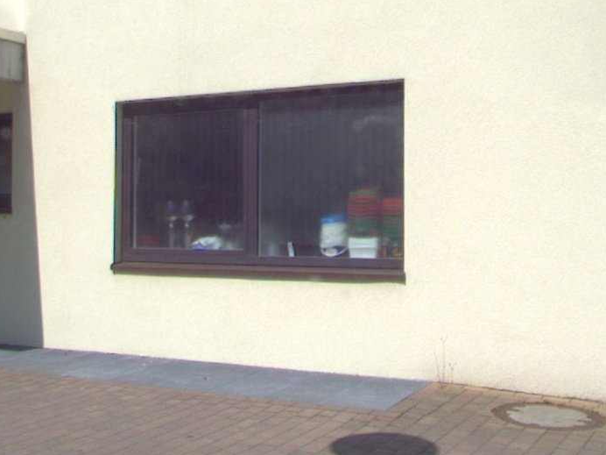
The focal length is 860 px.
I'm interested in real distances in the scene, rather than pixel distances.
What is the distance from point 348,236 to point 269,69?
1550mm

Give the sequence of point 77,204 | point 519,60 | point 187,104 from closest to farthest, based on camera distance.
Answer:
point 519,60
point 187,104
point 77,204

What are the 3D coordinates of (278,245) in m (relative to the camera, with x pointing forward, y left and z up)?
(8.02, 0.24, -0.17)

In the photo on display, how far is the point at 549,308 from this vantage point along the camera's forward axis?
6.39 meters

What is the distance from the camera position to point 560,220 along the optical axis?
250 inches

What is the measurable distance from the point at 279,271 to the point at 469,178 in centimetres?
181

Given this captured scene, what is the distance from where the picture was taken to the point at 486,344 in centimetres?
657

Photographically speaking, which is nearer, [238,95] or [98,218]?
[238,95]

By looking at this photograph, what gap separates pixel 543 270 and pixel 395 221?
1.27 metres

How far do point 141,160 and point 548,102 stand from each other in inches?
155

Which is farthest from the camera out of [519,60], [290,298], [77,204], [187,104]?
[77,204]

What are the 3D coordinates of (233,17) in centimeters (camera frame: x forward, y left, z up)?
(760, 62, 180)

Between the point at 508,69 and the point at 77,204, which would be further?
the point at 77,204

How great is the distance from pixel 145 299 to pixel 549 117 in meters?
3.97

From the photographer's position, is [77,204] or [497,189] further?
[77,204]

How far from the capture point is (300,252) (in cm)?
750

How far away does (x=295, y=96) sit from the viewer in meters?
7.37

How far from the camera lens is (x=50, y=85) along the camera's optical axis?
8588 mm

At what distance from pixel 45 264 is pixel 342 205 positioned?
3292 mm

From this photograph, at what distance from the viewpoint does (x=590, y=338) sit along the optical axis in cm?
624

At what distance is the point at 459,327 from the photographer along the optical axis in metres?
6.69

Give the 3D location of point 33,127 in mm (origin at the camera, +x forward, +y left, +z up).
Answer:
(8726, 2756, 984)

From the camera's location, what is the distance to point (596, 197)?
6.24 meters
